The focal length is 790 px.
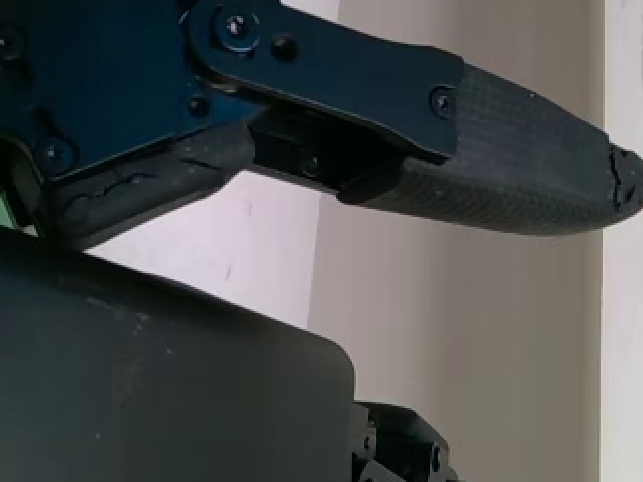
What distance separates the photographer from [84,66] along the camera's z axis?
0.079 meters

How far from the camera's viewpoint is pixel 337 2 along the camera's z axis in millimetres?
777

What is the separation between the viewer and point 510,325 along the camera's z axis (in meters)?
0.741

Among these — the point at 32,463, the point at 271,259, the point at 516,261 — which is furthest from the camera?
the point at 516,261

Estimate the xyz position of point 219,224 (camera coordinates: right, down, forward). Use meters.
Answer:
(-0.064, -0.011, 0.494)

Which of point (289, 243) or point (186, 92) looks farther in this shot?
point (289, 243)

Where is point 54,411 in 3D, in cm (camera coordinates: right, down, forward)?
(-2.2, 1.4, 6.5)

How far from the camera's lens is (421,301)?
2.450 feet

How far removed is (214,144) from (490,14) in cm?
85.9

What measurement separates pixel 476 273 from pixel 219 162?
679 mm

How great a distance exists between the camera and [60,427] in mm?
66

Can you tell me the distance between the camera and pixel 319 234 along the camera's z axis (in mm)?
748

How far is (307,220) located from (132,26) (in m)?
0.633

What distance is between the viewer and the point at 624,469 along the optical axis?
67.9 centimetres

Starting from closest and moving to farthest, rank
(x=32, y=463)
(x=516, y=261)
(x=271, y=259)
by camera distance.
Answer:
(x=32, y=463)
(x=271, y=259)
(x=516, y=261)

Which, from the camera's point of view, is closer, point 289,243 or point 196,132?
point 196,132

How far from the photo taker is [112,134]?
0.262 feet

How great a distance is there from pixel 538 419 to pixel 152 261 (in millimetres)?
449

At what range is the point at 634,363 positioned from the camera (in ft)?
2.277

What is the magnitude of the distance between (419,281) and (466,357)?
8.0cm

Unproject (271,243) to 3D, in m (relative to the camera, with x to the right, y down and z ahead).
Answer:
(-0.039, 0.001, 0.611)

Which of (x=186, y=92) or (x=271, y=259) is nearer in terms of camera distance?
(x=186, y=92)

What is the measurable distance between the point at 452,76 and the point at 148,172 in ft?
0.133
